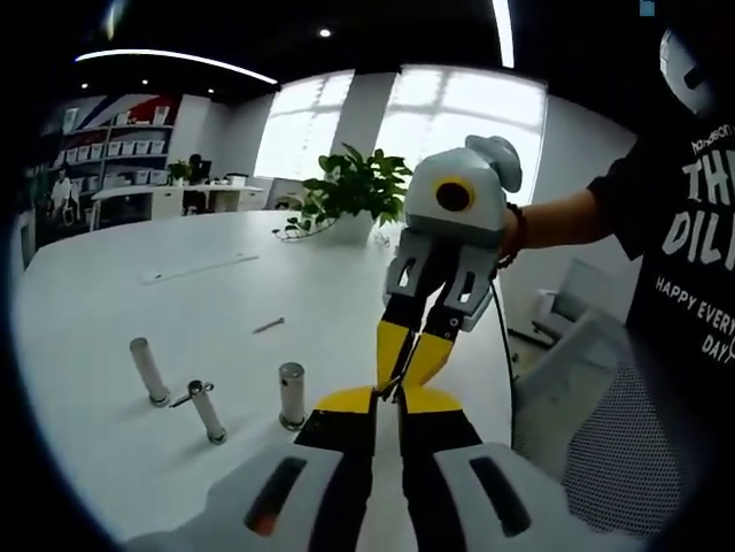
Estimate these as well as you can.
Query: Which has more distance from the camera: pixel (374, 477) or pixel (531, 107)? Reply in plain English.
Result: Pixel (531, 107) is the more distant one.
Query: Which has more distance from the camera: pixel (527, 307) or pixel (541, 396)? Reply in plain English.
Result: Pixel (527, 307) is the more distant one.
Query: Which has more distance from the camera: pixel (586, 251) or pixel (253, 197)? Reply in plain English.
Result: Pixel (253, 197) is the more distant one.
Query: What's the depth to pixel (324, 332)? Reply in plain English.
Result: It's 0.33 m away.
